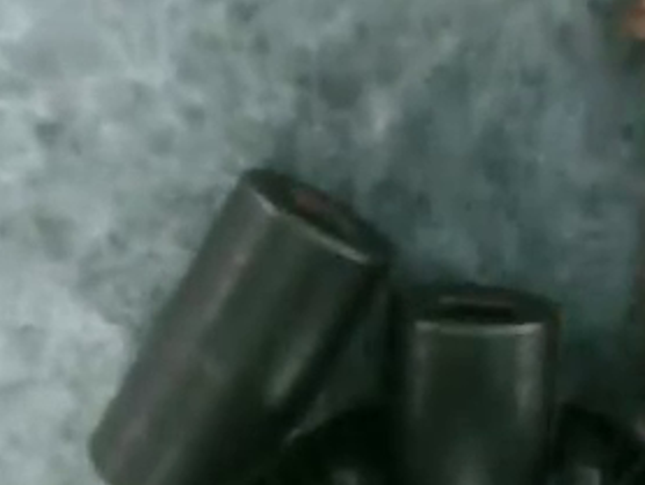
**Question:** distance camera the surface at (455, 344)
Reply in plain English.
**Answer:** It's about 0.099 m away.

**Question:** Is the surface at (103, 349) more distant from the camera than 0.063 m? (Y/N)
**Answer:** Y

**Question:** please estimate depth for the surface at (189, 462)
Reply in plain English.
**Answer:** I'd estimate 0.109 m.

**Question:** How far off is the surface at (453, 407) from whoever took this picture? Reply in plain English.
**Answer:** Maybe 0.100 m.

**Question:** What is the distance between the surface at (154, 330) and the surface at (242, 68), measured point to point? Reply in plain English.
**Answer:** Somewhere around 0.029 m.

